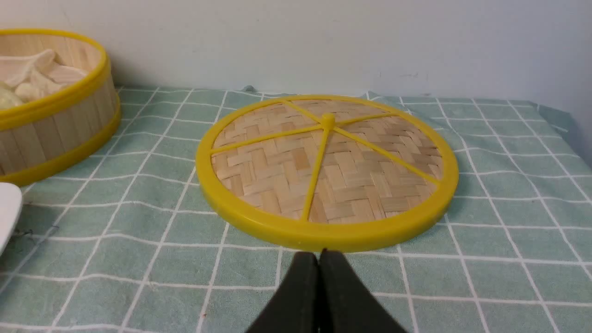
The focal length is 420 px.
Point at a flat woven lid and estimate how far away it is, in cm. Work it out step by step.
Pixel: (326, 170)
Edges: (197, 173), (458, 173)
Size in pixels = 458 - 197 = 261 px
Real size ≈ 23.6 cm
Depth = focal length · real size / size in pixels = 420 · 23.6 / 261 = 38.0 cm
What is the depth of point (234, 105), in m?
0.530
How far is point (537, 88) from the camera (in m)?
0.559
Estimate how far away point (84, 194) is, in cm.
37.7
